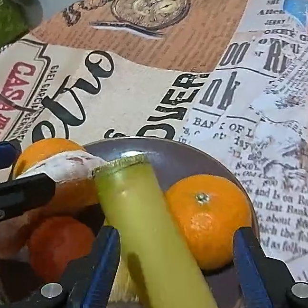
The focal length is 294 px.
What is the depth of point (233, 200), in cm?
17.8
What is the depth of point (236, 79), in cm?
31.6
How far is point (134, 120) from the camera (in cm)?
31.2
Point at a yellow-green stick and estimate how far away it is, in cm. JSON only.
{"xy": [154, 243], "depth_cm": 14.5}
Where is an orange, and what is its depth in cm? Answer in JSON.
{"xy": [211, 219], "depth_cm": 17.0}
